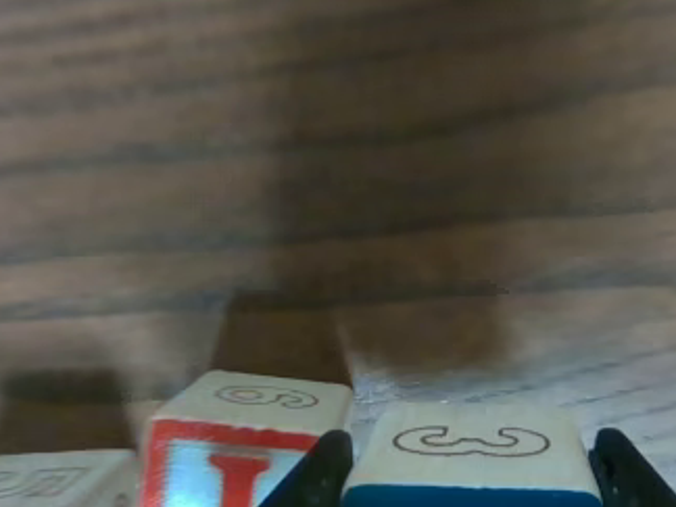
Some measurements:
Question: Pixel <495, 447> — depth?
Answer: Around 0.083 metres.

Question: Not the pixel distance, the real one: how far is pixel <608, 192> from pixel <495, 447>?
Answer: Close to 0.070 metres.

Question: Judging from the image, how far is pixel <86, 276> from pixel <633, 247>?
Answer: Approximately 0.110 metres.

